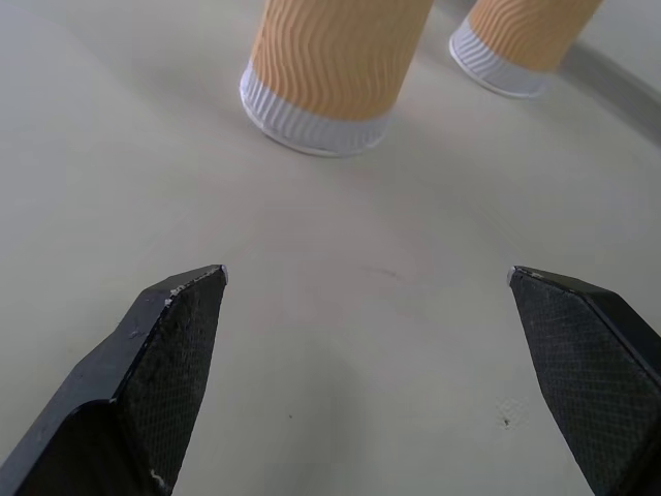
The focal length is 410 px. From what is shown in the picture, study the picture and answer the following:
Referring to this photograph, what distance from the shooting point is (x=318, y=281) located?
0.145 m

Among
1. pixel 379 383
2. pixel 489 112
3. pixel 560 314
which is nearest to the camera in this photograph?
pixel 560 314

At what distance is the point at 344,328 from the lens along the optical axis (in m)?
0.137

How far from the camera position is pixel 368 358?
134mm

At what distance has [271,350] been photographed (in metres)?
0.123

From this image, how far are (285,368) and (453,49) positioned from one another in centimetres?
23.7

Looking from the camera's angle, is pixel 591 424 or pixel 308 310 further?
pixel 308 310

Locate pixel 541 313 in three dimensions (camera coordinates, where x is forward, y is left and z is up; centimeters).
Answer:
(8.7, -4.5, -1.4)

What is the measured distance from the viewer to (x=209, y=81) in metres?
0.184

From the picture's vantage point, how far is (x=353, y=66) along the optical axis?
15.1 cm

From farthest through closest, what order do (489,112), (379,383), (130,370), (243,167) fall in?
1. (489,112)
2. (243,167)
3. (379,383)
4. (130,370)

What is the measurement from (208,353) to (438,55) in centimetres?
25.0

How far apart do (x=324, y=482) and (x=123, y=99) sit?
158mm

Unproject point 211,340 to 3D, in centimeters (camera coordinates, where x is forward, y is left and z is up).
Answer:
(8.9, 2.6, -2.0)

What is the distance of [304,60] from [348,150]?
0.145 feet

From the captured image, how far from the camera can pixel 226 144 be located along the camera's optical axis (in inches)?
6.60

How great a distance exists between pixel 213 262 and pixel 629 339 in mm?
112

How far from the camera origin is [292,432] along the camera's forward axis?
11.2cm

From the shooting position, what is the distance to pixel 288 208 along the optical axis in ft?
0.523

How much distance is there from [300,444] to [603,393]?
0.075 meters

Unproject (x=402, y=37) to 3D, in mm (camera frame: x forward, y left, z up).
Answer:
(148, -26, 78)

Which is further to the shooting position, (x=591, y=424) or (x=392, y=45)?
(x=392, y=45)
